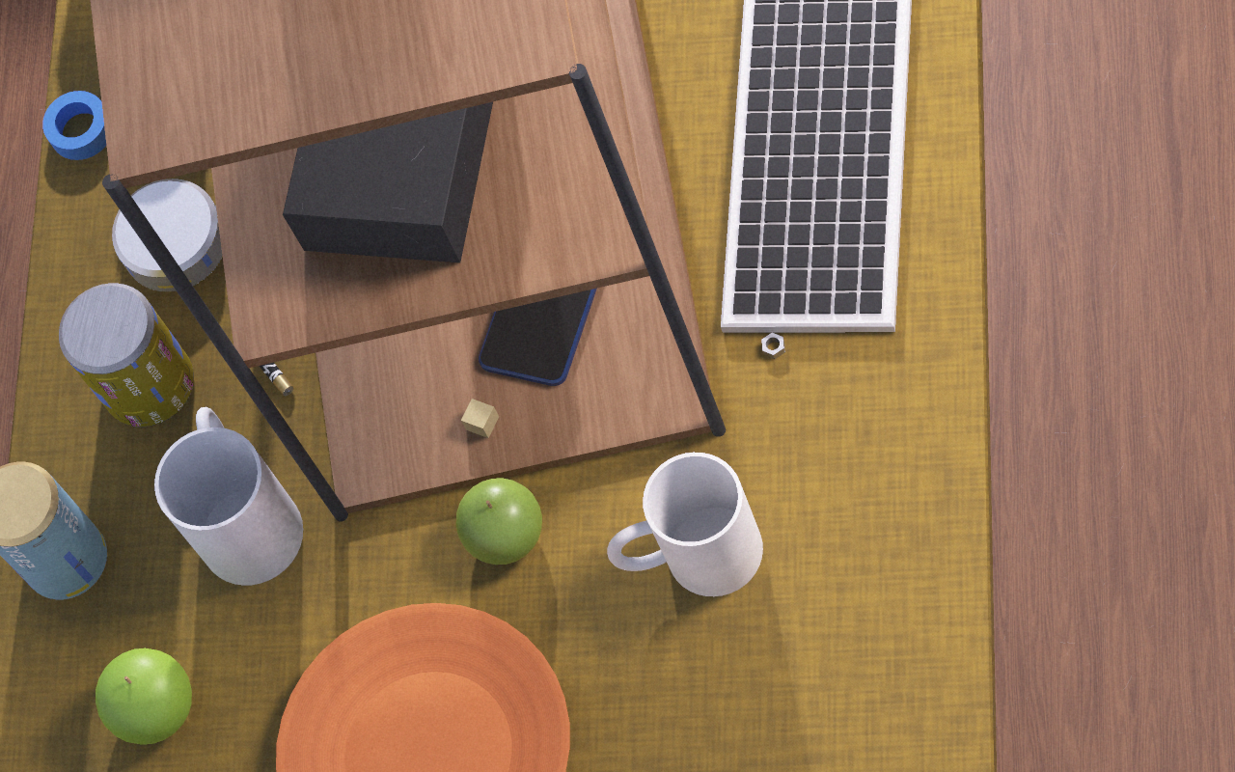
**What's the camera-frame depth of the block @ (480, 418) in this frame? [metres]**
2.54

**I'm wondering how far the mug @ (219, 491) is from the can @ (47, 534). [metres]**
0.15

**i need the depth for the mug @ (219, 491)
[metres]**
2.57

